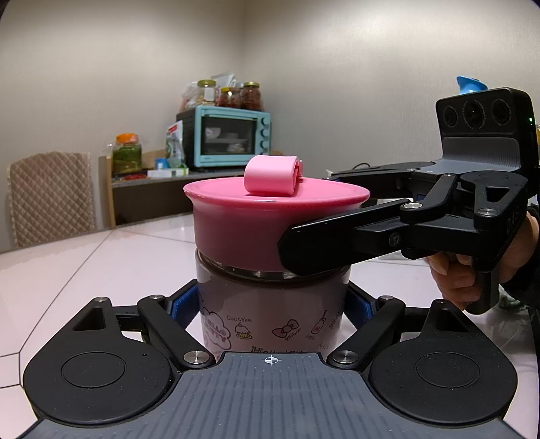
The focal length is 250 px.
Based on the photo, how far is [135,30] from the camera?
0.898 metres

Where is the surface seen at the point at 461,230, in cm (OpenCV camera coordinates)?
(6.0, 0.3, 6.4)

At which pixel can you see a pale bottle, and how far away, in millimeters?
[270,314], 96 millimeters

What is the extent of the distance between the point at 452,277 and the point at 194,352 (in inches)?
6.52

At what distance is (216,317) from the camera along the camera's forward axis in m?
0.107

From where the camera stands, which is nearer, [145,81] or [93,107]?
[93,107]

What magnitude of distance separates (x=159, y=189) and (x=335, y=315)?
121.2 centimetres

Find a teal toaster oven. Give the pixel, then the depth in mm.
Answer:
[229, 138], 1208 mm

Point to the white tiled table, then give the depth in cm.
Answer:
[101,256], 34.4 cm

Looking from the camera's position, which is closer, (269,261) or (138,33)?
(269,261)

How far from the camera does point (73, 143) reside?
880 mm

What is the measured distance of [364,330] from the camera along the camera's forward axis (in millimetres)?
75

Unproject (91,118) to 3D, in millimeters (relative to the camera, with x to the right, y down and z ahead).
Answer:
(-861, -497, 910)

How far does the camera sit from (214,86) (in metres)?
1.070

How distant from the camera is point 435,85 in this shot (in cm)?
69.7

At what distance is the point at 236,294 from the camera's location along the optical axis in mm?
97

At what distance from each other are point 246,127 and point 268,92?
266 millimetres

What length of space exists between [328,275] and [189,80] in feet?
4.751

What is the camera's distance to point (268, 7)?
114.3 centimetres
